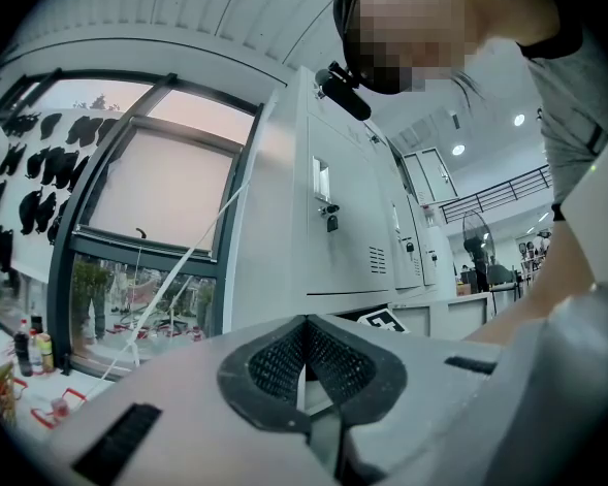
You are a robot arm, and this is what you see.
### At what distance from the camera does point (x=219, y=195) appear, in inches?
That's 35.4 in.

### Tell me the distance from the camera to point (x=280, y=251). I need it in inches.
It's about 9.7 in away.

### Point (x=223, y=195) or point (x=389, y=126): which one is nearer the camera?
Point (x=223, y=195) is nearer the lens.

